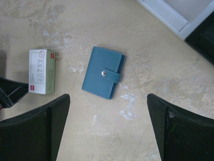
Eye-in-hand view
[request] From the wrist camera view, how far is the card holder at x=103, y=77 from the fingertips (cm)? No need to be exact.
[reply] 14 centimetres.
